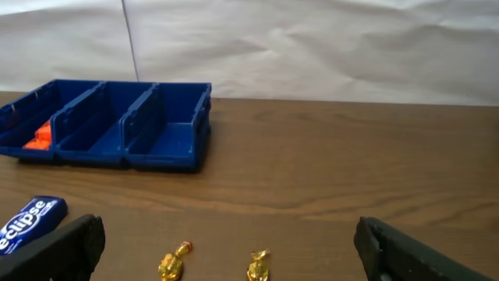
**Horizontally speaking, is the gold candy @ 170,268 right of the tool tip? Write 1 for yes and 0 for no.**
0

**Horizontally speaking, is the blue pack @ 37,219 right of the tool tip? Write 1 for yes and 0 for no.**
0

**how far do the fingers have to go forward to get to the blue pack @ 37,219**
12.8 centimeters

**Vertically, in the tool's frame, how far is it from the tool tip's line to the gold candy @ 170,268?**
15.3 centimeters down

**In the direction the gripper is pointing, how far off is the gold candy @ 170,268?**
8.7 centimeters

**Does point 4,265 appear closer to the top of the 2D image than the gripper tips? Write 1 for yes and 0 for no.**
0

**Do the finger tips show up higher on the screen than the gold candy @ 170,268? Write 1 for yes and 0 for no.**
1

